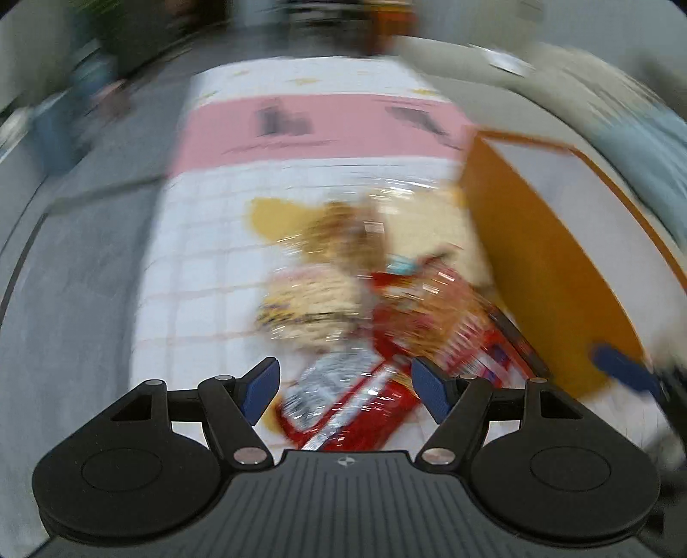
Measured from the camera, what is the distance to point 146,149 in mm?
1115

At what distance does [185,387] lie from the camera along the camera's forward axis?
217 mm

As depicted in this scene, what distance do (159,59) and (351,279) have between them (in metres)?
3.710

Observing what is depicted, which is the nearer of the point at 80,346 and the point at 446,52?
the point at 80,346

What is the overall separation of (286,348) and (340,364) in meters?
0.044

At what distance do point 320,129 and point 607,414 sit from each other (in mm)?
545

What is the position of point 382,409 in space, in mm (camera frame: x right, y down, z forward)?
(26, 85, 217)

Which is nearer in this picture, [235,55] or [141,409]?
[141,409]

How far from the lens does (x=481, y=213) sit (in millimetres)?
302

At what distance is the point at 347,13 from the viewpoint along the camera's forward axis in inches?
92.57

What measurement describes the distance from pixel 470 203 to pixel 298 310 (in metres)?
0.212

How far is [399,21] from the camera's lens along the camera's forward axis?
1.899m

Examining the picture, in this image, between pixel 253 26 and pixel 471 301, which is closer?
pixel 471 301

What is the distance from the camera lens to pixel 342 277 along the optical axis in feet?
0.881

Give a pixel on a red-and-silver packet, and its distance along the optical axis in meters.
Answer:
(344, 403), 0.217 meters

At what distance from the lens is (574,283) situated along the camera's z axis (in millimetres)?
208

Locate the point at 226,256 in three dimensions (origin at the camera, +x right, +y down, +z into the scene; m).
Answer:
(-0.115, -0.033, 0.295)

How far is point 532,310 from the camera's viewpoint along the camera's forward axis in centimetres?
26.0
